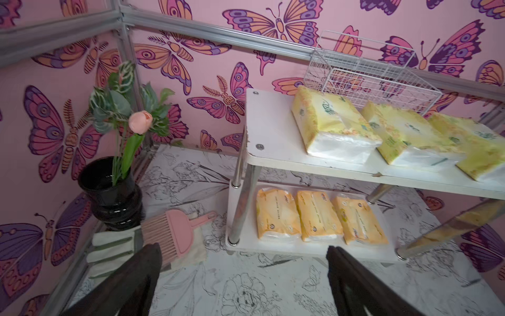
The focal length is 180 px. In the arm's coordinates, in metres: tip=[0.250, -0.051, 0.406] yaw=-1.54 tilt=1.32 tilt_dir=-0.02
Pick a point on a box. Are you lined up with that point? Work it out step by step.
Box: at (339, 136)
Going straight down, the gripper lands: below the picture
Offset right in the picture ≈ 0.127 m
Offset up in the picture ≈ 0.147 m
Picture right, in the arm's axes = (cos(yaw), sin(yaw)) = (cos(-1.54), sin(-1.54)) = (0.031, -1.000)
Picture up, in the arm's axes = (-sin(yaw), cos(yaw)) = (1.000, 0.031)
Move = offset right * picture right + offset up * picture up = 0.127 * (0.031, -1.000) + 0.147 * (1.000, 0.031) = (0.151, -0.122) m
Target = tip + move = (0.250, -0.051) + (0.151, -0.122) = (0.401, -0.173) m
Distance to move = sqrt(0.151^2 + (-0.122)^2) = 0.194 m
Lined up (within 0.02 m)? 0.194 >= 0.02, so no
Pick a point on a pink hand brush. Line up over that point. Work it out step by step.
Pink hand brush: at (169, 228)
Going straight down, the gripper lands: below the picture
Offset right in the picture ≈ -0.134 m
Offset up in the picture ≈ 0.194 m
Picture right, in the arm's axes = (cos(yaw), sin(yaw)) = (cos(-1.54), sin(-1.54)) = (0.031, -1.000)
Picture up, in the arm's axes = (-sin(yaw), cos(yaw)) = (1.000, 0.031)
Move = offset right * picture right + offset up * picture up = -0.134 * (0.031, -1.000) + 0.194 * (1.000, 0.031) = (0.190, 0.140) m
Target = tip + move = (0.250, -0.051) + (0.190, 0.140) = (0.440, 0.089) m
Distance to move = sqrt(0.190^2 + 0.140^2) = 0.236 m
Already lined up (within 0.02 m)? 0.236 >= 0.02, so no
